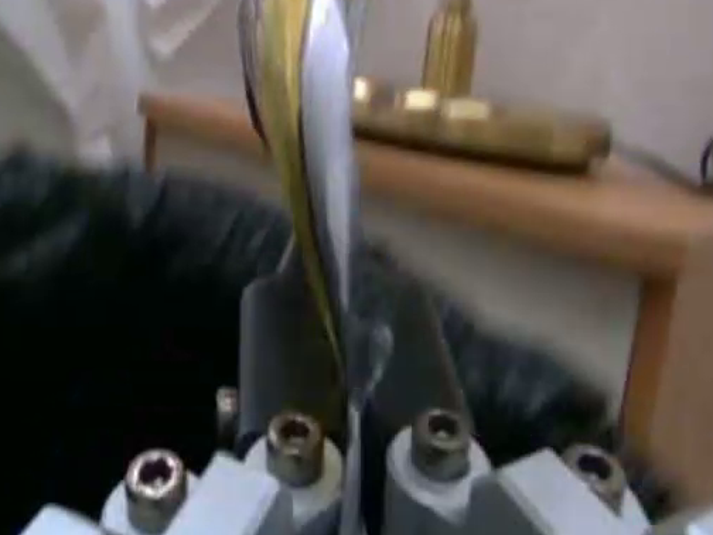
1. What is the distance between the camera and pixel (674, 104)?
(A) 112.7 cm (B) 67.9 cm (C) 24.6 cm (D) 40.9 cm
B
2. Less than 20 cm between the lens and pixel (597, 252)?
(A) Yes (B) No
B
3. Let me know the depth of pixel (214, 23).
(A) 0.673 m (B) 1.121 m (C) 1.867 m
A
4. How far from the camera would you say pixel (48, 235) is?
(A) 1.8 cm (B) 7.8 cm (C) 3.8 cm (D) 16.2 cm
D
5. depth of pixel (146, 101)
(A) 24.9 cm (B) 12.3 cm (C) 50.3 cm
C
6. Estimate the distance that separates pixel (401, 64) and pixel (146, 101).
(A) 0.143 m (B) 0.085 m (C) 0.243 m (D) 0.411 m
D
